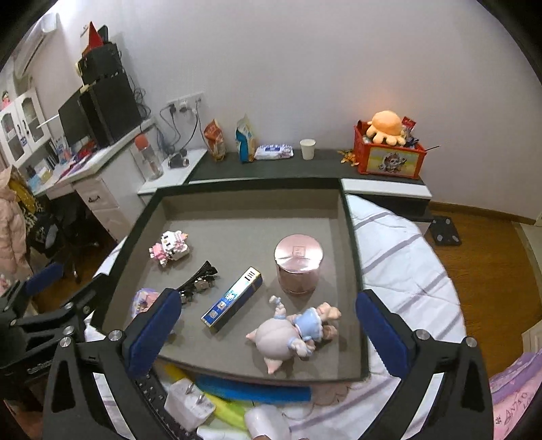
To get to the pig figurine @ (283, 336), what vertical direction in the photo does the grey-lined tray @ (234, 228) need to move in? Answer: down
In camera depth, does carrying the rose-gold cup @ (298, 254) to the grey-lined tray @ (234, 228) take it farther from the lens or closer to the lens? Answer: farther
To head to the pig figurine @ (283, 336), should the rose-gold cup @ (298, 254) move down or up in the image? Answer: down
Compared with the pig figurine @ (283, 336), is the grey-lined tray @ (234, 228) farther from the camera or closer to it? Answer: farther
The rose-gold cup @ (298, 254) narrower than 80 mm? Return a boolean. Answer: True
